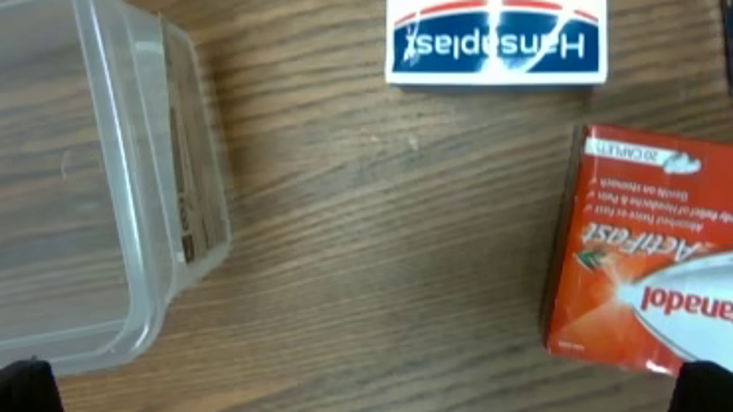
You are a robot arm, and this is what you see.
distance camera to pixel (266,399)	29.9 cm
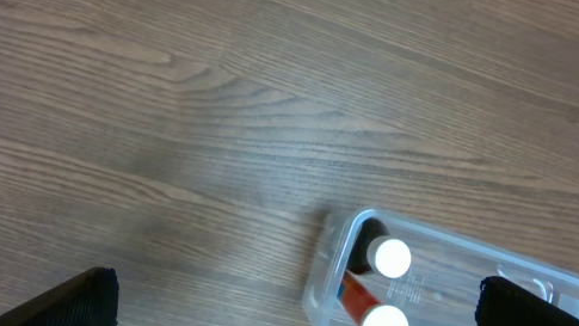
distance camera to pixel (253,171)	39.6 cm
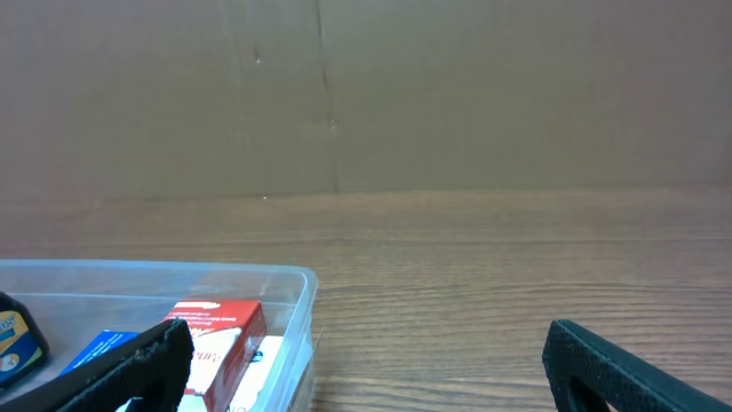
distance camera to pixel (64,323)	33.3 cm
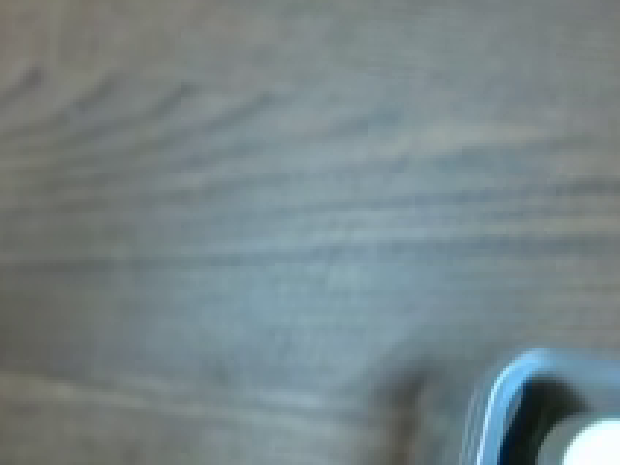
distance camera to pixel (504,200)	40.7 cm
